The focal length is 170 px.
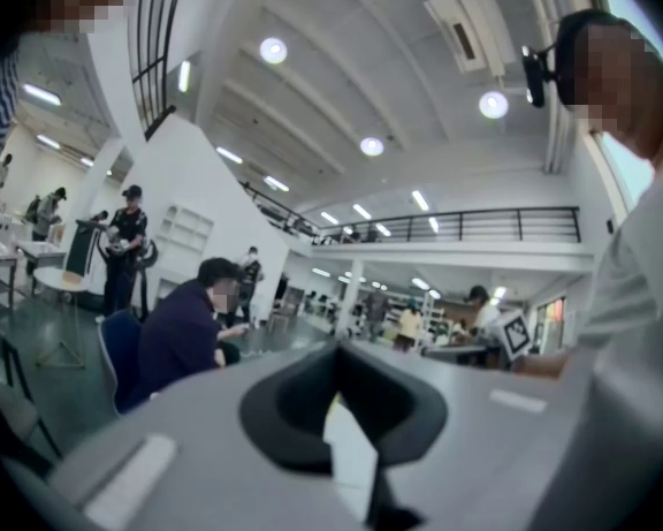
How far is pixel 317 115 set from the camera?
4.377m

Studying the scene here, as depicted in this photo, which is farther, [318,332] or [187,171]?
[318,332]

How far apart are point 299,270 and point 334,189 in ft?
12.069

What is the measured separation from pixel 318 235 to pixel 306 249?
2.708 feet

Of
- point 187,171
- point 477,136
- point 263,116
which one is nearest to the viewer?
point 187,171

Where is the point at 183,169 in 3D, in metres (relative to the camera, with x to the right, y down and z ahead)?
(-2.899, -1.827, 2.502)

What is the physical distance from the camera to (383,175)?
524.2 centimetres

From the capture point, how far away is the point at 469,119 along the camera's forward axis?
2.771 metres

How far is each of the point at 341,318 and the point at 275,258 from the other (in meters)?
2.383

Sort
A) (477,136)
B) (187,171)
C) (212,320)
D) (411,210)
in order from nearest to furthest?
1. (212,320)
2. (187,171)
3. (477,136)
4. (411,210)

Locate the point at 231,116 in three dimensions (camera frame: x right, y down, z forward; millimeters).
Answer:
(-3581, -5230, 4461)

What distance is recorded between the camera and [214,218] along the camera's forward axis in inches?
120.85

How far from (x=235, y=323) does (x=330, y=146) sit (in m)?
6.321

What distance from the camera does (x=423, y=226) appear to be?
3993 millimetres

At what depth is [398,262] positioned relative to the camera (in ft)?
12.548

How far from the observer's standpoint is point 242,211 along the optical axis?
3.479m

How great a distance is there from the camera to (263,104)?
400.1 centimetres

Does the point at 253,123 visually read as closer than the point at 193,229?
No

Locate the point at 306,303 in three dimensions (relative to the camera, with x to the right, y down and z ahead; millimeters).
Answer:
(-1027, 1583, 7086)

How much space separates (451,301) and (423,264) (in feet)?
12.767

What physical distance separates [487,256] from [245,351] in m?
4.238

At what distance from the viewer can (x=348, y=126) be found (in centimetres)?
454.6

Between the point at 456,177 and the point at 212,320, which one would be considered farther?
the point at 456,177
